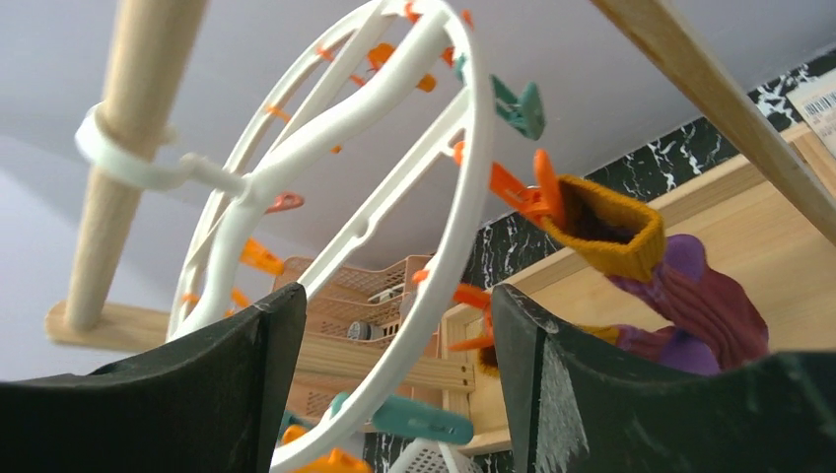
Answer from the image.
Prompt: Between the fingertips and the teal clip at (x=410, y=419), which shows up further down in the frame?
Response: The teal clip at (x=410, y=419).

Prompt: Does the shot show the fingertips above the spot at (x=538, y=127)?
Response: No.

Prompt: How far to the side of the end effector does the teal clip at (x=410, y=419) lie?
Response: 0.3 cm right.

